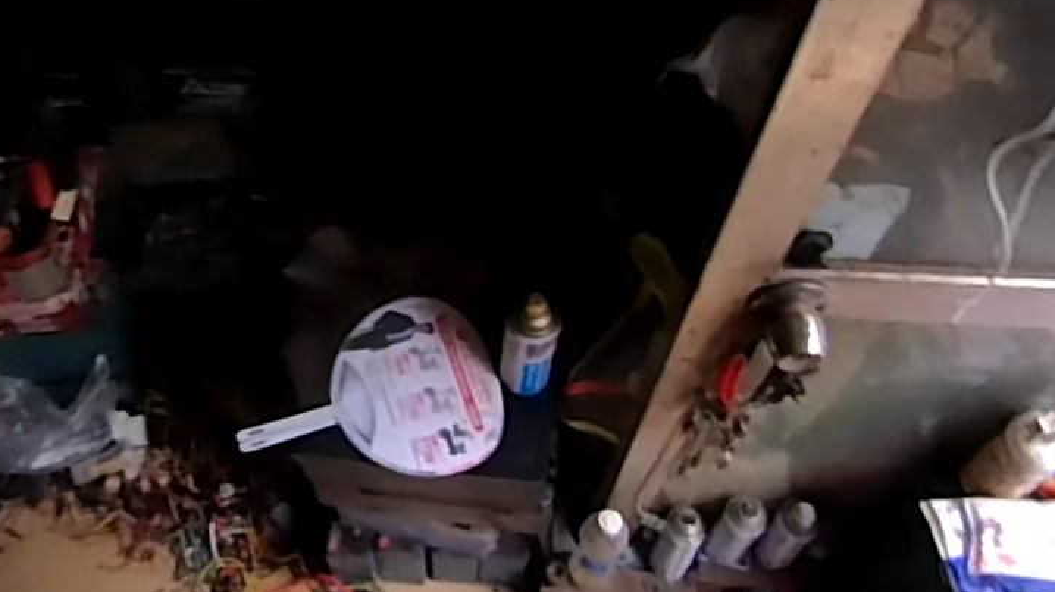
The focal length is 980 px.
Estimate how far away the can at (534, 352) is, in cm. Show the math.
Edges: (541, 295), (517, 397)
Actual span ~ 12.2 cm
Apparent span = sqrt((541 - 517)**2 + (397 - 295)**2) = 105 px
Distance = focal length * actual span / apparent span = 980 * 12.2 / 105 = 113.9 cm
